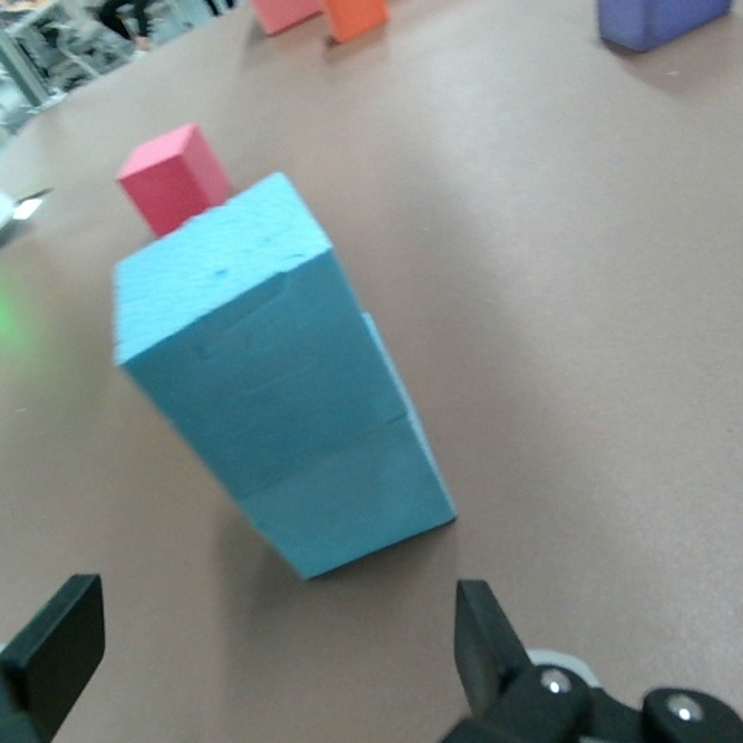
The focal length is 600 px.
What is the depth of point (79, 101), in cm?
111.0
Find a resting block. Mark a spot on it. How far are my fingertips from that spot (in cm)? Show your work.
Where the fingertips would meet: at (284, 592), depth: about 16.4 cm
Resting block: at (174, 178), depth: about 46.6 cm
Ahead = object depth - fingertip depth = 46.6 - 16.4 = 30.2 cm
Right of the fingertips: about -10.6 cm
Down from the fingertips: about -21.2 cm
Distance = sqrt(ahead^2 + right^2 + down^2) = sqrt(30.2^2 + (-10.6)^2 + (-21.2)^2) = 38.4 cm
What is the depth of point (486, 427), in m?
0.24
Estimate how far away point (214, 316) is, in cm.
14.7
